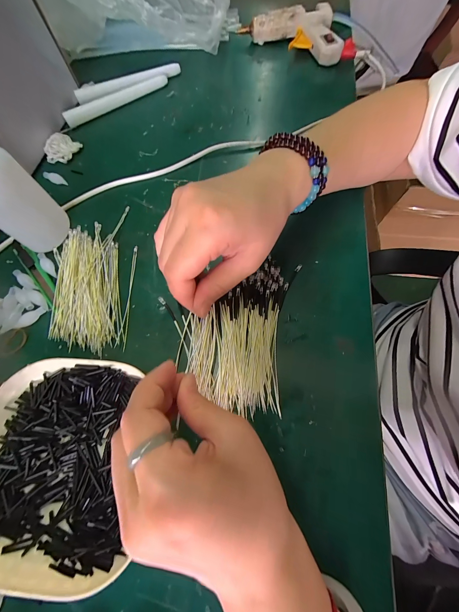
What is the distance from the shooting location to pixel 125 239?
259mm

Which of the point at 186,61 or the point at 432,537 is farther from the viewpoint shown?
the point at 186,61

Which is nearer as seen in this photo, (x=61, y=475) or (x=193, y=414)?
(x=193, y=414)

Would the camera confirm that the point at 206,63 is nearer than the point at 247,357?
No

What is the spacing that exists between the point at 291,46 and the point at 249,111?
134 mm

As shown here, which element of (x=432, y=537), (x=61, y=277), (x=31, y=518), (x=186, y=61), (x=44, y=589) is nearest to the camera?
(x=44, y=589)

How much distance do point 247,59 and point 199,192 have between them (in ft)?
1.260

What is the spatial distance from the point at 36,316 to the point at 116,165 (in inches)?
8.01

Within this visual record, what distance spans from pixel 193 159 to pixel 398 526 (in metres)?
0.508

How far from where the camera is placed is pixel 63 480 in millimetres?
181

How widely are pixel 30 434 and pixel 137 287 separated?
14.5 cm

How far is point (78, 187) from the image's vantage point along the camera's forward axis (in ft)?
0.948

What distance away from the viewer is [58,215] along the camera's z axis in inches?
9.85

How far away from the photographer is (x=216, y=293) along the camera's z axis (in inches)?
6.34

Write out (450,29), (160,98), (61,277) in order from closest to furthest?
(61,277) < (160,98) < (450,29)

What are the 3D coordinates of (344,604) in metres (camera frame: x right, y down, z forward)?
(0.059, 0.154, 0.124)

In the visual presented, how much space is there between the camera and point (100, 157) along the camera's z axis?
1.013ft

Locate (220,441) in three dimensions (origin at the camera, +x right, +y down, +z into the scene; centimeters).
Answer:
(-0.5, 7.0, 12.4)

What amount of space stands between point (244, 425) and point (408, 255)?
0.424 metres

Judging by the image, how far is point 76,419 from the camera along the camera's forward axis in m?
0.192

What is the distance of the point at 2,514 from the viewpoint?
169 millimetres

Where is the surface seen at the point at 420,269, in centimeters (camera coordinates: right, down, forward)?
(31.4, -5.9, 39.6)

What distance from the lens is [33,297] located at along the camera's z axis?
23.5 cm
